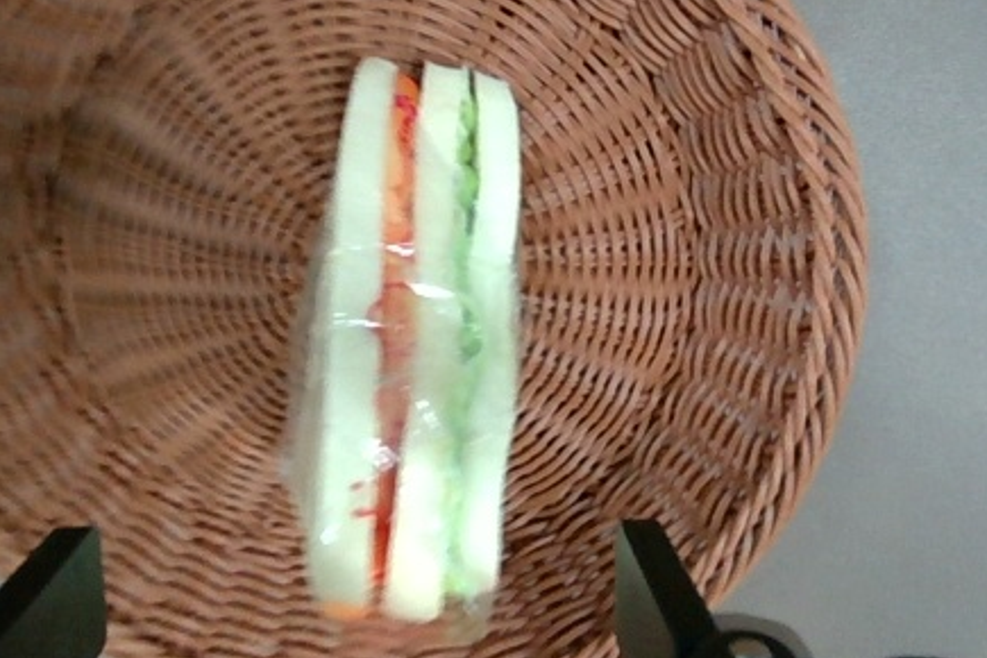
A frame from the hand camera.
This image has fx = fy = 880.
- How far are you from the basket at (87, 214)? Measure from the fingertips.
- My estimate: 0.186 metres.
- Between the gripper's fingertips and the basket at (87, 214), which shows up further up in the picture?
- In the picture, the basket at (87, 214) appears further up.
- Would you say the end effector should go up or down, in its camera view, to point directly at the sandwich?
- It has to go up to point at the sandwich.
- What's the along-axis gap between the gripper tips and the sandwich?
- Around 0.053 metres to go.
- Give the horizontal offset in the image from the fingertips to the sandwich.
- Roughly 0.005 metres to the left.
